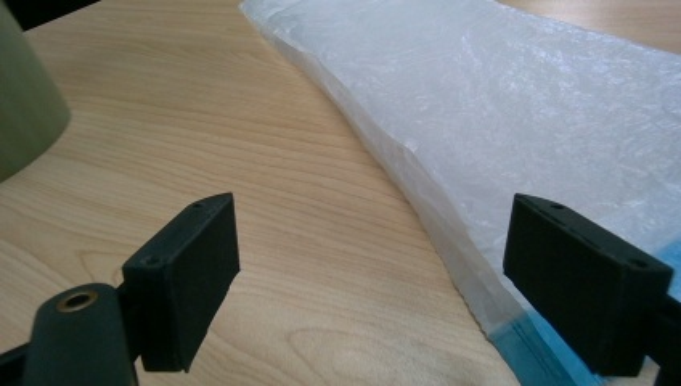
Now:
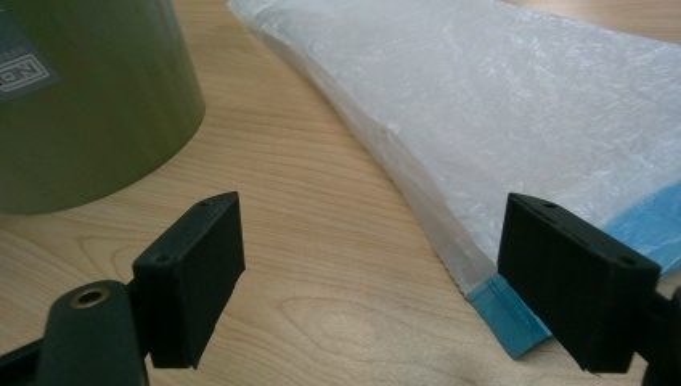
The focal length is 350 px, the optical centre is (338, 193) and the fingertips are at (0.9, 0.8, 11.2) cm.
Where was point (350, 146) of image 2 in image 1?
[363, 162]
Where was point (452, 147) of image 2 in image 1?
[472, 167]
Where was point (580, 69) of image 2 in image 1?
[608, 87]
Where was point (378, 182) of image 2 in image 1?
[393, 203]
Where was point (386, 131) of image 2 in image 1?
[403, 149]
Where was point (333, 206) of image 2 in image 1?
[345, 228]
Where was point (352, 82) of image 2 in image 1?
[367, 94]
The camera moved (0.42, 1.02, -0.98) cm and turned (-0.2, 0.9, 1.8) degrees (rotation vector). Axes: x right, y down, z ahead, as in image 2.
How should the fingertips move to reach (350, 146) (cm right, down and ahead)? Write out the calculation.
Match in image 1: (363, 162)
Lens distortion: small
With the camera's turn undone = (363, 162) rotated by (0.2, -0.9, -1.8) degrees = (356, 160)
Shift in y = 160 − 146 = 14 px
Pixels from centre = 160 − 193 = -33 px
Depth = (focal length × move down − pixels from centre × move ahead) ÷ shift = (350 × 1.02 − (-33) × (-0.98)) ÷ 14 = (357 − 32.34) ÷ 14 = 324.66 ÷ 14 = 23.2 cm
Right of the camera = (x − centre x) × depth ÷ focal length = (350 − 338) × 23.2 ÷ 350 = 0.8 cm
Down from the camera = (y − centre y) × depth ÷ focal length = (146 − 193) × 23.2 ÷ 350 = -3.1 cm
From the fingertips = (right, down, depth) − fingertips = (0.8, -3.1, 23.2) − (0.9, 0.8, 11.2) = (-0.1, -3.9, 12.0) cm
Would the fingertips close on that exact spot? no
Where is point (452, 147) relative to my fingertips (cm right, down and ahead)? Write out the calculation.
Match in image 1: (472, 167)
Lens distortion: small
With the camera's turn undone = (472, 167) rotated by (0.2, -0.9, -1.8) degrees = (465, 162)
Shift in y = 162 − 147 = 15 px
Pixels from centre = 162 − 193 = -31 px
Depth = (focal length × move down − pixels from centre × move ahead) ÷ shift = (350 × 1.02 − (-31) × (-0.98)) ÷ 15 = (357 − 30.38) ÷ 15 = 326.62 ÷ 15 = 21.8 cm
Right of the camera = (x − centre x) × depth ÷ focal length = (452 − 338) × 21.8 ÷ 350 = 7.1 cm
Down from the camera = (y − centre y) × depth ÷ focal length = (147 − 193) × 21.8 ÷ 350 = -2.9 cm
From the fingertips = (right, down, depth) − fingertips = (7.1, -2.9, 21.8) − (0.9, 0.8, 11.2) = (6.2, -3.7, 10.6) cm
Would the fingertips close on that exact spot? no
